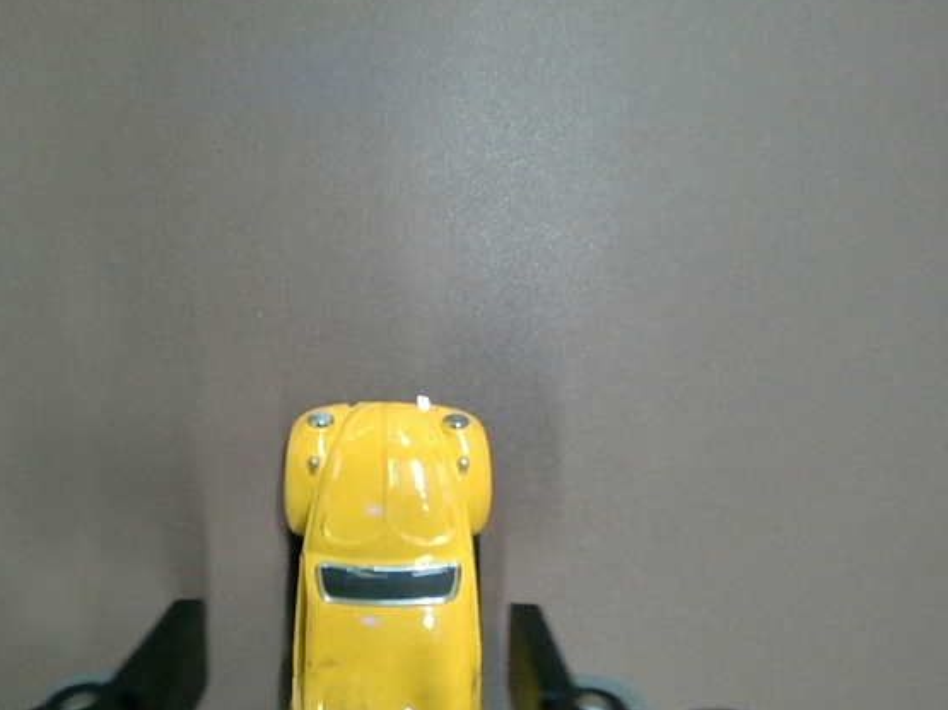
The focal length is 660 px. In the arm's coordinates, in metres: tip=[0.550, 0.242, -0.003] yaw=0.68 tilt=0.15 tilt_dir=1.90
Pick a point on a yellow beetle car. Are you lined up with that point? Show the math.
Yellow beetle car: at (386, 634)
Where the gripper would land: (362, 628)
Error right in the picture ≈ 0.004 m
Error up in the picture ≈ 0.012 m
Picture right, in the arm's axes = (cos(yaw), sin(yaw)) = (cos(0.68), sin(0.68)) = (0.778, 0.629)
Picture up, in the arm's axes = (-sin(yaw), cos(yaw)) = (-0.629, 0.778)
Move = error right × picture right + error up × picture up = 0.004 × (0.778, 0.629) + 0.012 × (-0.629, 0.778) = (-0.004, 0.012) m
New position = tip + move = (0.550, 0.242) + (-0.004, 0.012) = (0.546, 0.254) m
Length of the move = √((-0.004)² + 0.012²) = 0.013 m
Lined up (within 0.02 m)? 0.013 < 0.02, so yes
